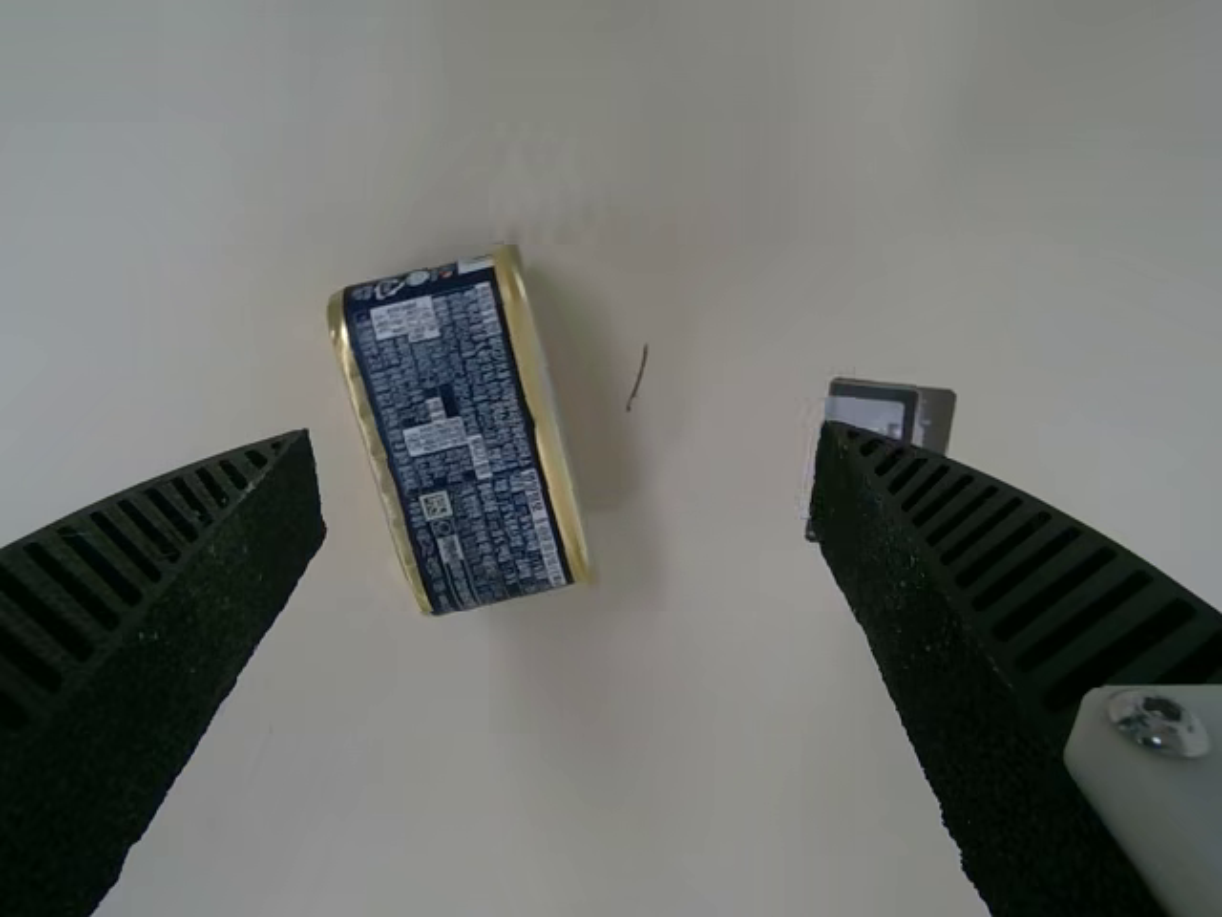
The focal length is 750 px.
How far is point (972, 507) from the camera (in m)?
0.096
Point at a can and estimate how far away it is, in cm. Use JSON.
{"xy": [463, 449], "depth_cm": 19.4}
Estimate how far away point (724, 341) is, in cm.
25.5
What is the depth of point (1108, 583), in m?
0.078
